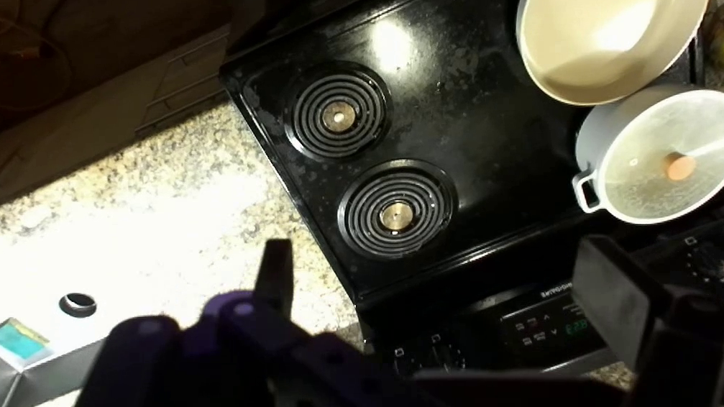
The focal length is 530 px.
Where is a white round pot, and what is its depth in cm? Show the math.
Location: (639, 172)
Opposite edges: (652, 223), (678, 84)
Size in pixels = √((678 - 652)² + (223 - 84)²) = 141 px
Real size ≈ 23.5 cm
Depth = focal length × real size / size in pixels = 530 × 23.5 / 141 = 88.3 cm
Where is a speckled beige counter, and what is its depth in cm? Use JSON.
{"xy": [214, 143], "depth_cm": 93.1}
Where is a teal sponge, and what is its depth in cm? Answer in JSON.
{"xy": [21, 339], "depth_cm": 130.4}
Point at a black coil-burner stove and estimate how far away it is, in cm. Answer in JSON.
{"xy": [466, 93], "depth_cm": 87.3}
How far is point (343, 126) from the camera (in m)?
0.877
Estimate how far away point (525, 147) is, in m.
0.942
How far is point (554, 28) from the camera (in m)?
0.833
